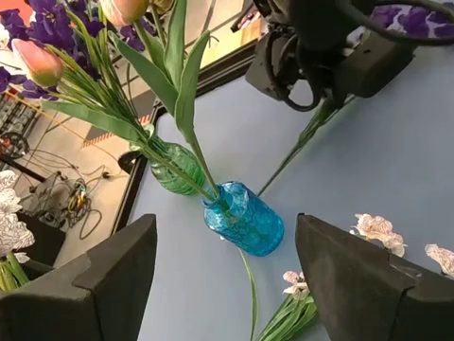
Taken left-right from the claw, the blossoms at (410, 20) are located 23.0 centimetres to the right.
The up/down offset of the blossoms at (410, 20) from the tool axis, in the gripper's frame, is 10.1 centimetres up.
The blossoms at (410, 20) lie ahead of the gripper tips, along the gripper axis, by 29.1 centimetres.
